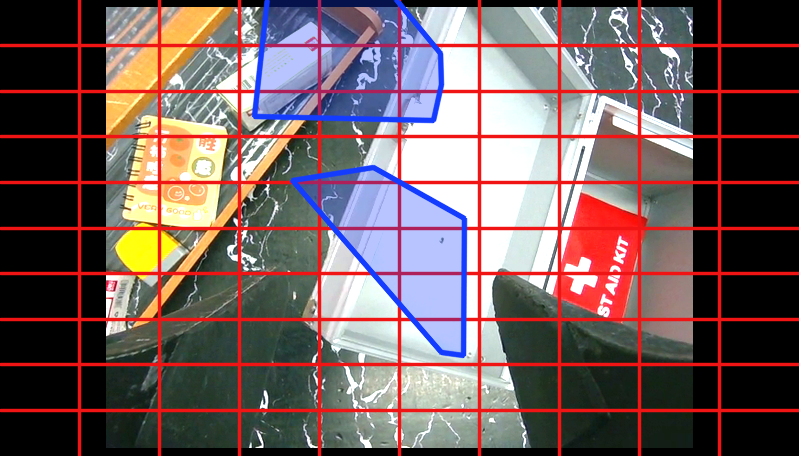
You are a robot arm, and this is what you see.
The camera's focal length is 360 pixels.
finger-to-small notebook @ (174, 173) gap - 30.1cm
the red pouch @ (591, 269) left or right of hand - right
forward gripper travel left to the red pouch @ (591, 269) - 12.2cm
